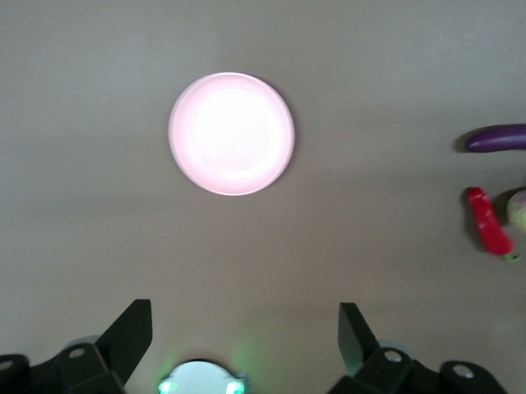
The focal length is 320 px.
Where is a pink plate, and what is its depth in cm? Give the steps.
Position in the image: (231, 129)
Edge pixels: (168, 133), (293, 133)
Size in the image = 293 - 168 = 125 px
Physical size ~ 20.4 cm
Distance from the camera = focal length * physical size / size in the image = 320 * 20.4 / 125 = 52.2 cm
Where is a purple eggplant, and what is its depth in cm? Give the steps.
Position in the image: (506, 137)
Edge pixels: (494, 125), (496, 150)
Size in the image = sqrt((496 - 494)**2 + (150 - 125)**2) = 25 px
Physical size ~ 3.8 cm
Distance from the camera = focal length * physical size / size in the image = 320 * 3.8 / 25 = 48.6 cm
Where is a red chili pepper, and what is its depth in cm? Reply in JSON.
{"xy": [497, 242], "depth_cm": 54.3}
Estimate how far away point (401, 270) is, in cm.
60.8
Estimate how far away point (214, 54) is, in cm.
50.0
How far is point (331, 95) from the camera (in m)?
0.510
